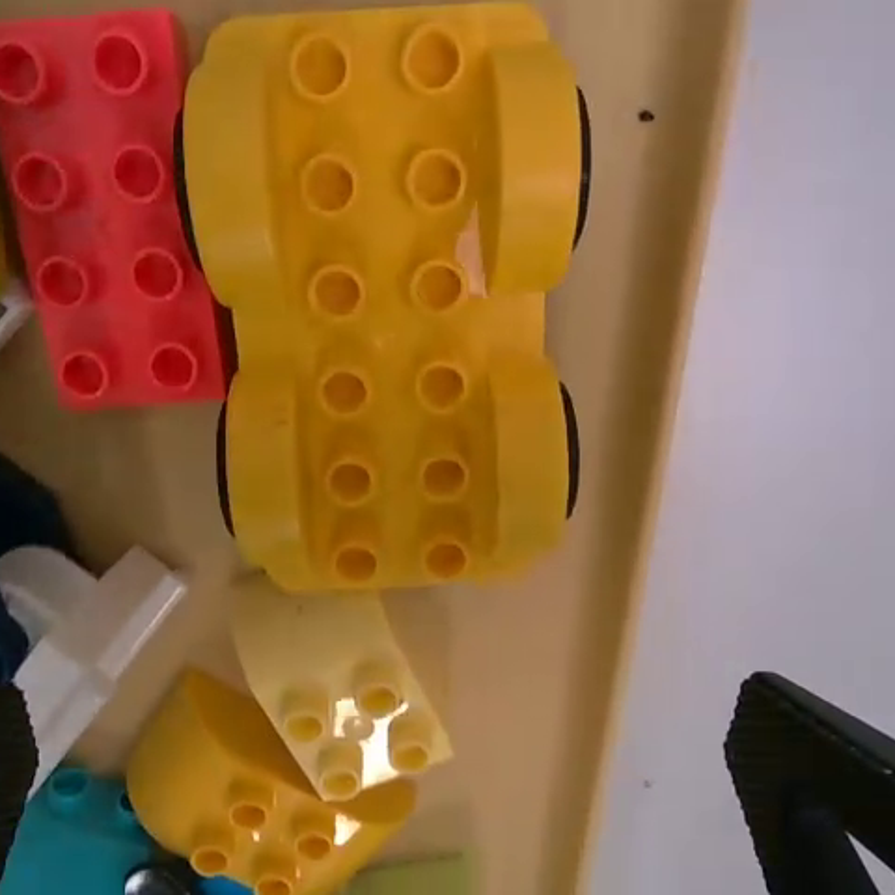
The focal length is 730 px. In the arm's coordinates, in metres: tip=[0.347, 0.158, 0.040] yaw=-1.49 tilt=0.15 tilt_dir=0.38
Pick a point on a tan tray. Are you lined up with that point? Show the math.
Tan tray: at (536, 647)
Where the gripper would land: (392, 574)
Offset right in the picture ≈ 0.033 m
Offset up in the picture ≈ -0.032 m
Picture right, in the arm's axes = (cos(yaw), sin(yaw)) = (cos(-1.49), sin(-1.49)) = (0.081, -0.997)
Picture up, in the arm's axes = (-sin(yaw), cos(yaw)) = (0.997, 0.081)
Move = offset right * picture right + offset up * picture up = 0.033 * (0.081, -0.997) + (-0.032) * (0.997, 0.081) = (-0.029, -0.035) m
Goal = tip + move = (0.347, 0.158) + (-0.029, -0.035) = (0.318, 0.123) m
Length of the move = sqrt((-0.029)^2 + (-0.035)^2) = 0.045 m
Lined up (within 0.02 m)? 0.045 >= 0.02, so no
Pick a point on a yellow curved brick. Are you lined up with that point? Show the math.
Yellow curved brick: at (220, 793)
Where the gripper would land: (392, 574)
Offset right in the picture ≈ -0.037 m
Offset up in the picture ≈ -0.055 m
Picture right, in the arm's axes = (cos(yaw), sin(yaw)) = (cos(-1.49), sin(-1.49)) = (0.081, -0.997)
Picture up, in the arm's axes = (-sin(yaw), cos(yaw)) = (0.997, 0.081)
Move = offset right * picture right + offset up * picture up = -0.037 * (0.081, -0.997) + (-0.055) * (0.997, 0.081) = (-0.058, 0.032) m
Goal = tip + move = (0.347, 0.158) + (-0.058, 0.032) = (0.289, 0.190) m
Length of the move = sqrt((-0.058)^2 + 0.032^2) = 0.066 m
Lined up (within 0.02 m)? 0.066 >= 0.02, so no
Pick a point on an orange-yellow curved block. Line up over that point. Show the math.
Orange-yellow curved block: at (386, 157)
Where the gripper would land: (392, 574)
Offset right in the picture ≈ 0.000 m
Offset up in the picture ≈ 0.071 m
Picture right, in the arm's axes = (cos(yaw), sin(yaw)) = (cos(-1.49), sin(-1.49)) = (0.081, -0.997)
Picture up, in the arm's axes = (-sin(yaw), cos(yaw)) = (0.997, 0.081)
Move = offset right * picture right + offset up * picture up = 0.000 * (0.081, -0.997) + 0.071 * (0.997, 0.081) = (0.071, 0.006) m
Goal = tip + move = (0.347, 0.158) + (0.071, 0.006) = (0.418, 0.164) m
Length of the move = sqrt(0.071^2 + 0.006^2) = 0.071 m
Already lined up (within 0.02 m)? 0.071 >= 0.02, so no
